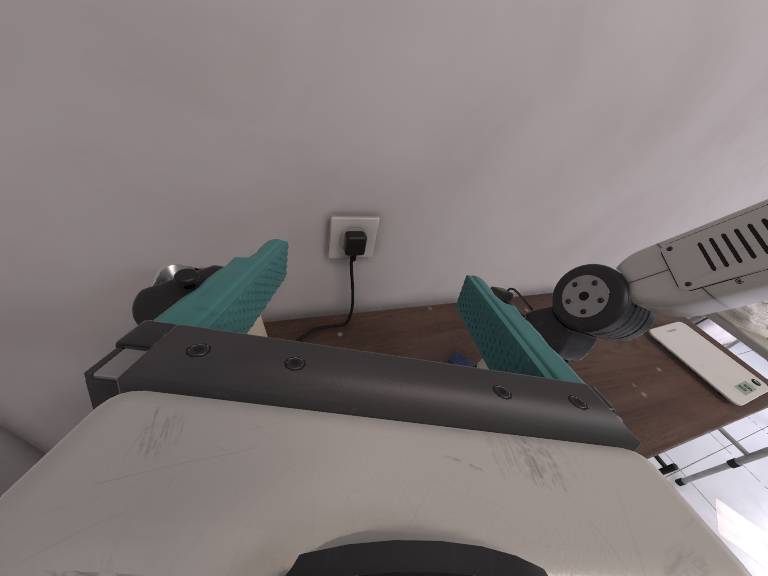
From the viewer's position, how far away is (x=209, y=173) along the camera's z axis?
0.39 m

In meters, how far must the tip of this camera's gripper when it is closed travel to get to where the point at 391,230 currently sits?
0.37

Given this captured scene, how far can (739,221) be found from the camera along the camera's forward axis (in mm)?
225

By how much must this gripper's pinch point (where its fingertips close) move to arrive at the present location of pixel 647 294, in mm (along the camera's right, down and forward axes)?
(240, 13, 77)

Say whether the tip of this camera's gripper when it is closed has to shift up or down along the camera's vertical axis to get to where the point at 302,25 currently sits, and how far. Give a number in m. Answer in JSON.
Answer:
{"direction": "up", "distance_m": 0.275}

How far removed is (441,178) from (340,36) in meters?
0.24

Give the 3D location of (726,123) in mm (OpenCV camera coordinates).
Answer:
(710, -341, 610)

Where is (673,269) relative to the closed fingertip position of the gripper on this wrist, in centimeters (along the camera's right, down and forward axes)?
(25.1, -0.8, 6.5)

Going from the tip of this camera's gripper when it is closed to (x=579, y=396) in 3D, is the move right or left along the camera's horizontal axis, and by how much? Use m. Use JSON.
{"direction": "right", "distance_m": 0.056}

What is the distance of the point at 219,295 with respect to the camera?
0.10 meters

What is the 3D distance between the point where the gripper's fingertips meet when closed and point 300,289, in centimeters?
41.8

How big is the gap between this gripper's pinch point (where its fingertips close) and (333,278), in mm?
405

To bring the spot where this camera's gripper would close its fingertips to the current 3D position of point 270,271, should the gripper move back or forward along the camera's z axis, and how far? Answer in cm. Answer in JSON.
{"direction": "back", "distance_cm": 3.9}

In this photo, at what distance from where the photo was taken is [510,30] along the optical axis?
1.241 feet

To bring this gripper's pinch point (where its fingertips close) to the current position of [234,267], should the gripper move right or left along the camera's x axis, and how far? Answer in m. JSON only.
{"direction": "left", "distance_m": 0.060}

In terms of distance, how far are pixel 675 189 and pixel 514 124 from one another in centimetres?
55.3

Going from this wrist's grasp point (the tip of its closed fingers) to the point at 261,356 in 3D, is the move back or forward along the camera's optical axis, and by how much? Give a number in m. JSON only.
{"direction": "back", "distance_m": 0.119}

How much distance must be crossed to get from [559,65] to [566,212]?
1.019 feet

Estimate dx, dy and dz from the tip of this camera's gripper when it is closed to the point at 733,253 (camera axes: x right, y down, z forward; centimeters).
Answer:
(27.0, -1.9, 3.8)

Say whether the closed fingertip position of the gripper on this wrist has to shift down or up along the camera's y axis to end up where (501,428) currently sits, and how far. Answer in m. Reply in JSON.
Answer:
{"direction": "down", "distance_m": 0.038}
